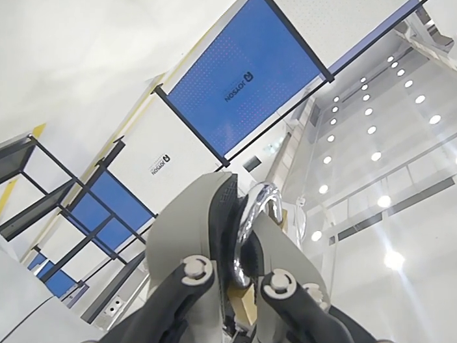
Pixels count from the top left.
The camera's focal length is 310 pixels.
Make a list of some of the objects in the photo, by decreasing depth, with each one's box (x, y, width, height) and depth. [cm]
- white partition panel: [40, 217, 45, 45], 444.7 cm
- white partition panel: [109, 96, 111, 117], 430.8 cm
- blue partition panel: [71, 171, 81, 80], 422.6 cm

